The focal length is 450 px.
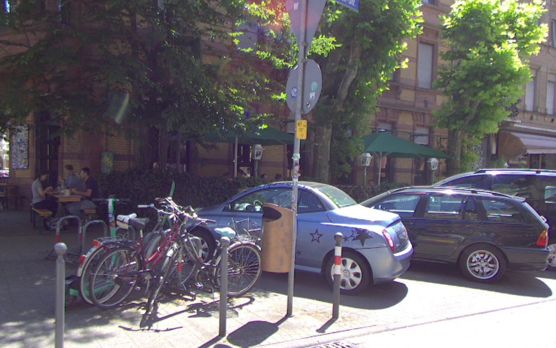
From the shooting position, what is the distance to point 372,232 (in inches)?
248

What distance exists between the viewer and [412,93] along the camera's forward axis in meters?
21.3

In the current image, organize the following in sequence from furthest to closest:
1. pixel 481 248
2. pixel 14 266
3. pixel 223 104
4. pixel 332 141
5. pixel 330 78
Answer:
1. pixel 332 141
2. pixel 223 104
3. pixel 481 248
4. pixel 14 266
5. pixel 330 78

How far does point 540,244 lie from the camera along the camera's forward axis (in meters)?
7.68

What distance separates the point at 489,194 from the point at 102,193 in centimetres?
783

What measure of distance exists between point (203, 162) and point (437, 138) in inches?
488

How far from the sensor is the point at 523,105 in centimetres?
2654

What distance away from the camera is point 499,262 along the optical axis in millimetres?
7944

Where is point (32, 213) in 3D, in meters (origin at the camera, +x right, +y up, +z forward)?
(-6.94, -1.07, 11.89)

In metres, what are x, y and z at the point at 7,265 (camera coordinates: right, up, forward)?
(-3.85, -1.25, 5.93)

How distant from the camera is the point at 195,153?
15069mm

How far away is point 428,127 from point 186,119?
53.1 ft

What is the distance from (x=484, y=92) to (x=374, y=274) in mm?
11386

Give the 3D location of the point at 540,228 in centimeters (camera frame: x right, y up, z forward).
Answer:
(409, -84, 767)

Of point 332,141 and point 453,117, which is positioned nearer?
point 332,141

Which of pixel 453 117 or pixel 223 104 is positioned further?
pixel 453 117

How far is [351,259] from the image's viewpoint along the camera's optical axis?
17.8ft

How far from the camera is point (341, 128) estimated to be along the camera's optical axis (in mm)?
14690

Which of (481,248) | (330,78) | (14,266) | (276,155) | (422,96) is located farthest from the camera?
(422,96)

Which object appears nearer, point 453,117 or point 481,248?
point 481,248

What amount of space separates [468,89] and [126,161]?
40.2 ft

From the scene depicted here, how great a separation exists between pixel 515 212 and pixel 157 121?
23.4 feet

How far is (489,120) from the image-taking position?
16236 mm
